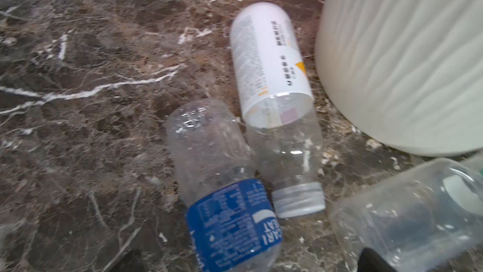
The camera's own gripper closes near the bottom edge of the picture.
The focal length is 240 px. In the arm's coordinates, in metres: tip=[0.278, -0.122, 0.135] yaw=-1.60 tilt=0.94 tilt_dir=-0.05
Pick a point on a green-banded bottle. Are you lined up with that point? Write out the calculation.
Green-banded bottle: pixel (423, 210)
Going straight down, the gripper lands at: (244, 261)
Gap right in the image ≈ 0.127 m
Gap up in the image ≈ 0.028 m
Image right, in the arm's axes = (cos(yaw), sin(yaw)) = (cos(-1.60), sin(-1.60)) = (-0.029, -1.000)
Image up, in the arm's axes = (-sin(yaw), cos(yaw)) = (1.000, -0.029)
Move = gap right · image right + gap up · image up = 0.127 · (-0.029, -1.000) + 0.028 · (1.000, -0.029) = (0.024, -0.128) m
New position = tip + move = (0.278, -0.122) + (0.024, -0.128) = (0.302, -0.250) m
Length of the move = √(0.024² + (-0.128)²) = 0.130 m
Lined up (within 0.02 m)? 0.130 ≥ 0.02, so no
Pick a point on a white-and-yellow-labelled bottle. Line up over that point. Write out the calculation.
White-and-yellow-labelled bottle: pixel (274, 73)
Going straight down, the gripper lands at: (244, 261)
Gap right in the image ≈ 0.025 m
Gap up in the image ≈ 0.130 m
Image right, in the arm's axes = (cos(yaw), sin(yaw)) = (cos(-1.60), sin(-1.60)) = (-0.029, -1.000)
Image up, in the arm's axes = (-sin(yaw), cos(yaw)) = (1.000, -0.029)
Move = gap right · image right + gap up · image up = 0.025 · (-0.029, -1.000) + 0.130 · (1.000, -0.029) = (0.129, -0.029) m
New position = tip + move = (0.278, -0.122) + (0.129, -0.029) = (0.407, -0.151) m
Length of the move = √(0.129² + (-0.029)²) = 0.132 m
Already lined up (within 0.02 m)? 0.132 ≥ 0.02, so no
